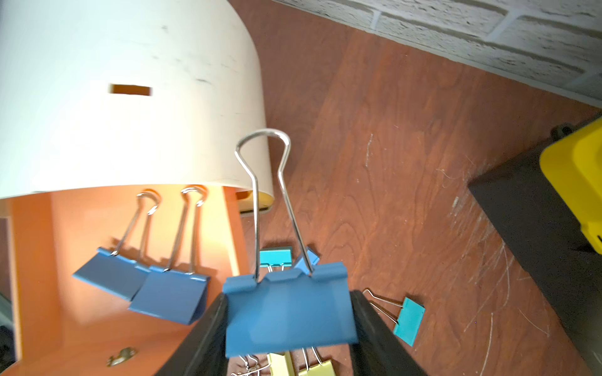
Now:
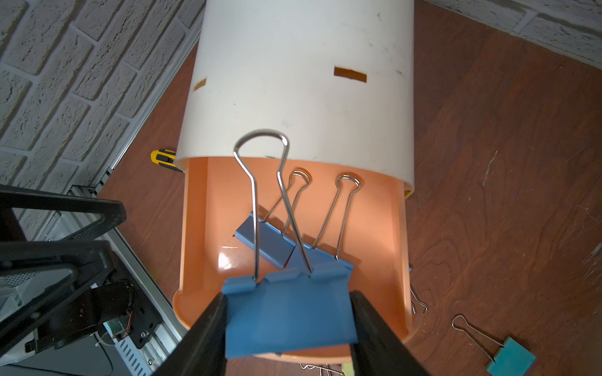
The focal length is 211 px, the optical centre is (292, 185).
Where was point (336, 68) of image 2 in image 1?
[115, 85]
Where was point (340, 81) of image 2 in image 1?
[120, 98]
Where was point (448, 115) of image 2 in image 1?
[329, 108]
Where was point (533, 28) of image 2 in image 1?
[383, 24]
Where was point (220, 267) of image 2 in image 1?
[80, 318]
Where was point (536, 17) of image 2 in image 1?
[381, 15]
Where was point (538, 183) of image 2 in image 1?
[406, 156]
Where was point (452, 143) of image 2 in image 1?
[337, 133]
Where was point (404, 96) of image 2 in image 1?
[212, 102]
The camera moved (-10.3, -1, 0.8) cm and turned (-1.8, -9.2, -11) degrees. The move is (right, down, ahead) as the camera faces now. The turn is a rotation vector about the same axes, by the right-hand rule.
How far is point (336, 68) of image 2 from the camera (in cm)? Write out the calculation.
Match in image 1: (115, 85)
Lens distortion: small, but non-square pixels can throw off triangulation
Depth ≈ 13.5 cm
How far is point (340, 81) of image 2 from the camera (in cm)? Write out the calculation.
Match in image 1: (120, 98)
Lens distortion: small, but non-square pixels can throw off triangulation
Depth ≈ 13.4 cm
